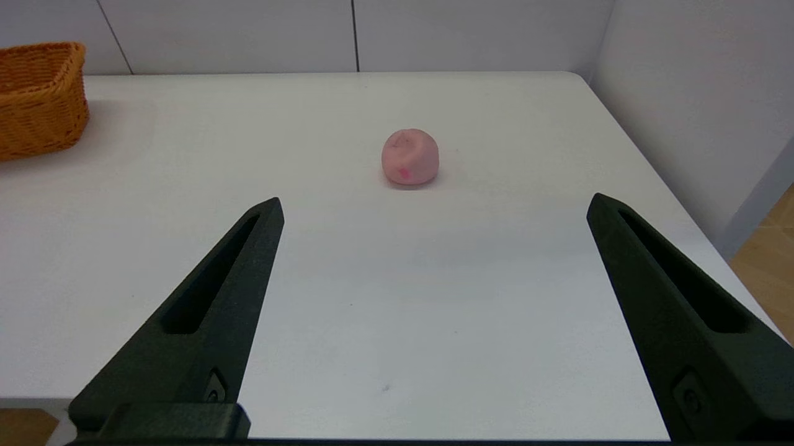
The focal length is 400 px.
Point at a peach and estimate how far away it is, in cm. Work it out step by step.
Location: (409, 157)
Endpoints: (381, 157), (438, 157)
Apparent size = 438 - 381 = 57 px
Physical size ≈ 5.9 cm
Depth = focal length × physical size / apparent size = 400 × 5.9 / 57 = 41.4 cm
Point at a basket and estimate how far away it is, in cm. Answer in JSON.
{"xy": [37, 98], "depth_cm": 46.3}
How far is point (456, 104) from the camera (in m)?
0.58
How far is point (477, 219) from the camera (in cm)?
37.6
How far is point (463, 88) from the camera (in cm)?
61.9
